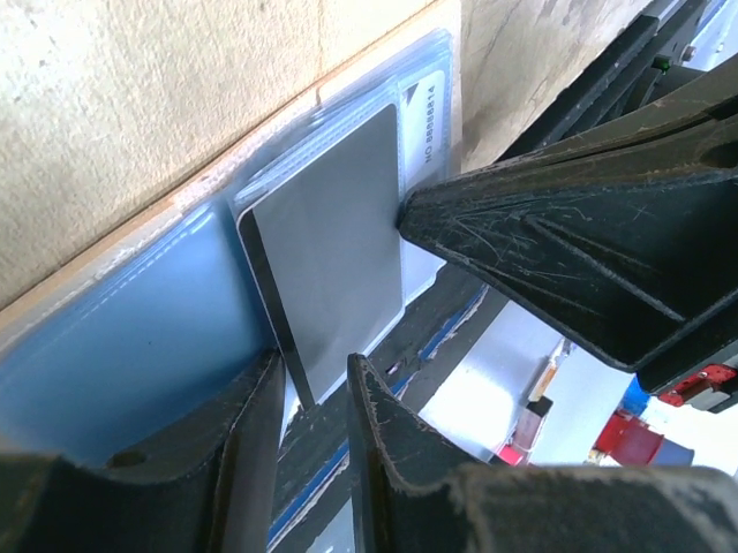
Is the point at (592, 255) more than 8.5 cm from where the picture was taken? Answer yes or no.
yes
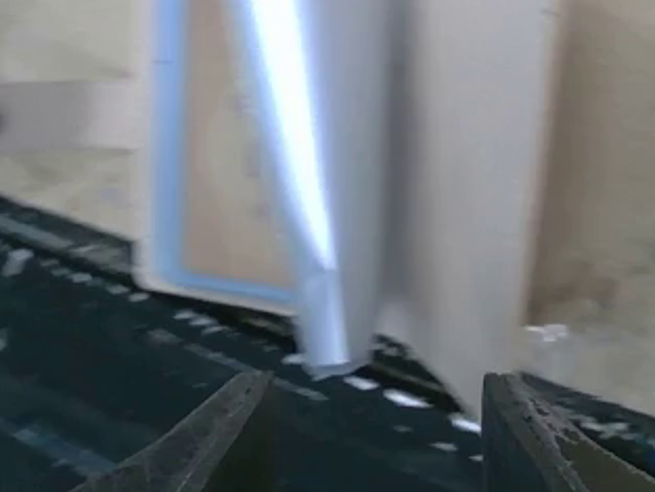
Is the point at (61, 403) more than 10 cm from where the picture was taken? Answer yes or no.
yes
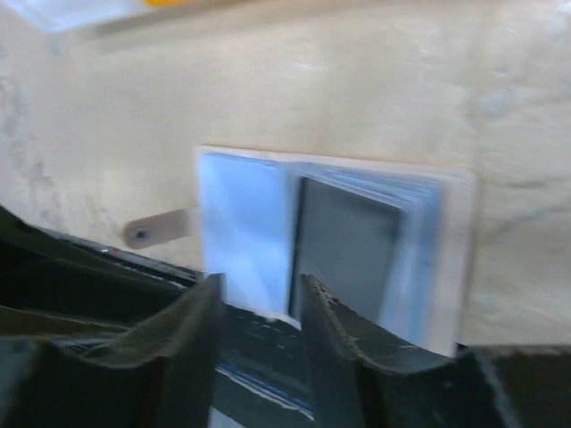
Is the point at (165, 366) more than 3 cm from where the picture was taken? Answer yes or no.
yes
